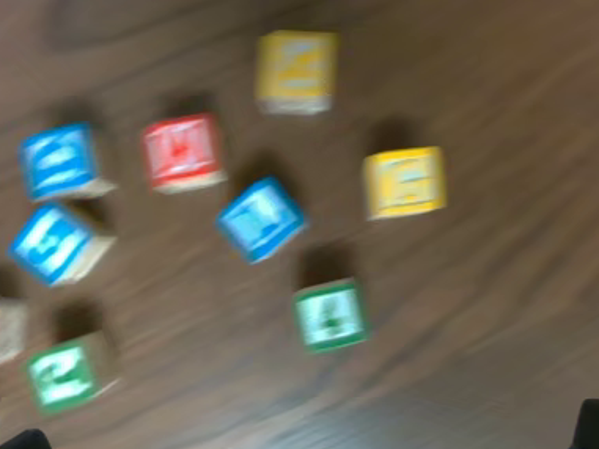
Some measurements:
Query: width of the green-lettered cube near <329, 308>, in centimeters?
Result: Roughly 3.2 centimeters.
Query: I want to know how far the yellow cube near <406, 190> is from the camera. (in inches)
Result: Roughly 9.9 inches.
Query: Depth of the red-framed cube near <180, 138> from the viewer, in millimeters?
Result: Roughly 253 millimeters.
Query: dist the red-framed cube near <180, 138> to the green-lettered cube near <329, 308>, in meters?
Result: Roughly 0.112 meters.
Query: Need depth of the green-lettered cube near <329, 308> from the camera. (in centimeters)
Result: Roughly 25.4 centimeters.
